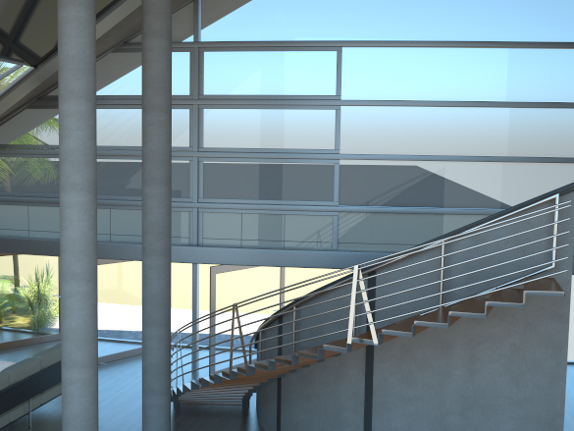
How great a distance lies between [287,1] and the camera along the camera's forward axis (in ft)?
48.3

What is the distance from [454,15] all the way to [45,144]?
7576 mm

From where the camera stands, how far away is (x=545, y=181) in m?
14.6

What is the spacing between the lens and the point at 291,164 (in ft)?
48.8

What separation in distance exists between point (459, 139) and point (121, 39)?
19.8 ft

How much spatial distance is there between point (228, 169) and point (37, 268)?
4.96 meters

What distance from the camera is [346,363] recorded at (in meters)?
10.4

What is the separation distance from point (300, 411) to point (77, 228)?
4017 mm

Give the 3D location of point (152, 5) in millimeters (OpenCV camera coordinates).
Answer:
(-1680, -2618, 10958)

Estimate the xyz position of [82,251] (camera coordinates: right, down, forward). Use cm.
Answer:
(-210, 37, 890)

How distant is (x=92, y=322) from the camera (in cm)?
903

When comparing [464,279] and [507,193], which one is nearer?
[464,279]

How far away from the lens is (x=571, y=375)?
15.7 m

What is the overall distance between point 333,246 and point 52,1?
5994 millimetres

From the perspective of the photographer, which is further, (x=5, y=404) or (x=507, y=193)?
(x=507, y=193)

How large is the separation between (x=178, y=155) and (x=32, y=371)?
4728 mm

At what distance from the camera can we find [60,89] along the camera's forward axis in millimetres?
8838

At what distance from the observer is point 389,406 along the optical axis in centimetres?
1003

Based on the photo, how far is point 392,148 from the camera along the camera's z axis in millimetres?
14640

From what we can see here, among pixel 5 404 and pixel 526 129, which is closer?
pixel 5 404

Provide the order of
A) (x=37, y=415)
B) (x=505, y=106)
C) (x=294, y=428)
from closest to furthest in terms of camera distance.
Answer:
(x=294, y=428) → (x=37, y=415) → (x=505, y=106)

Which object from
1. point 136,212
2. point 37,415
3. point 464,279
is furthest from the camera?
point 136,212

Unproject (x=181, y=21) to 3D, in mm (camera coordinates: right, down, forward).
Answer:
(-1821, -3330, 15060)
